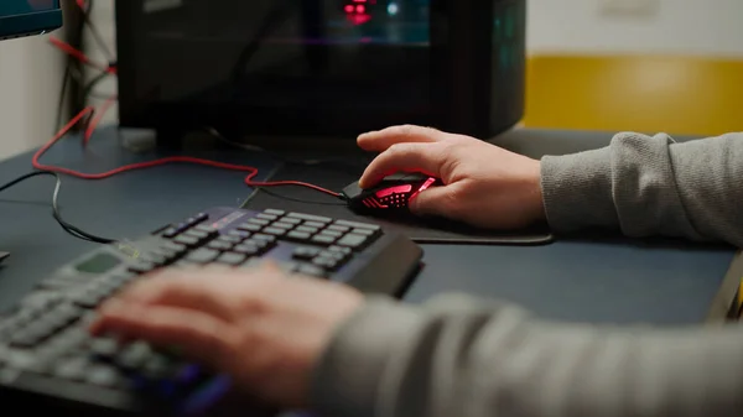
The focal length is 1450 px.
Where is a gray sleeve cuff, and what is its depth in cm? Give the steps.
Position in the image: (578, 191)
Opposite edges: (575, 154), (582, 228)
Size in pixels = sqrt((582 - 575)^2 + (228 - 154)^2) = 74 px
Real size: about 8.0 cm
Distance from the camera = focal length * real size / size in pixels = 1450 * 8.0 / 74 = 156.8 cm
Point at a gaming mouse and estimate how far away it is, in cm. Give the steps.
Position in the image: (388, 193)
Opposite edges: (348, 203), (440, 181)
Size in pixels = sqrt((440 - 348)^2 + (203 - 181)^2) = 95 px
Real size: about 10.6 cm
Distance from the camera = focal length * real size / size in pixels = 1450 * 10.6 / 95 = 161.8 cm
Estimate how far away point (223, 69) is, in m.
1.998
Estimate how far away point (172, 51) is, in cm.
200.7
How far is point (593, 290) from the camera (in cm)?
137.9
